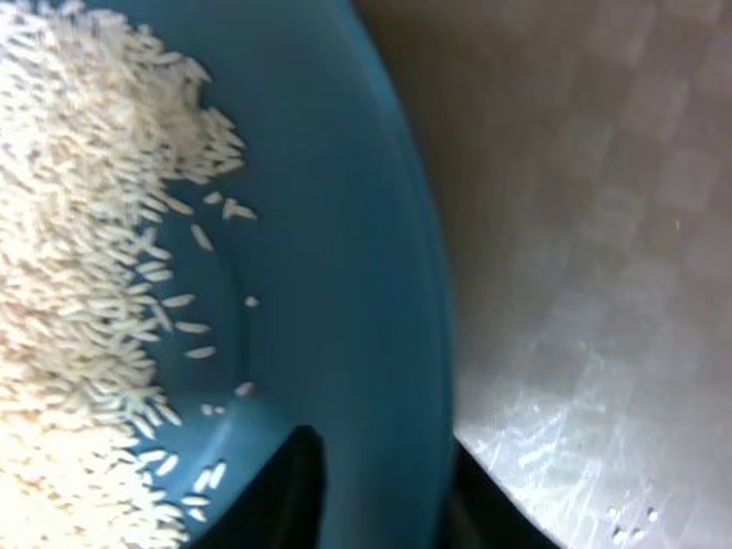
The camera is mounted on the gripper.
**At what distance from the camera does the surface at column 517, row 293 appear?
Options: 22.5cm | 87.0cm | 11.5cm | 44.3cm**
11.5cm

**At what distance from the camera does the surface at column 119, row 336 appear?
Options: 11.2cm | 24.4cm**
11.2cm

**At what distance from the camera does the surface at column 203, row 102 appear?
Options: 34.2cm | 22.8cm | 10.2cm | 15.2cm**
10.2cm

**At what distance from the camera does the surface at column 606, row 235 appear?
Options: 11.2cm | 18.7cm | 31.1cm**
11.2cm

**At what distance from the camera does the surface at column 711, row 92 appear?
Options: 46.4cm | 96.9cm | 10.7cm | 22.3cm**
10.7cm

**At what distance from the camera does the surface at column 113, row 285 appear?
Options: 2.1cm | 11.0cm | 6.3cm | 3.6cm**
11.0cm

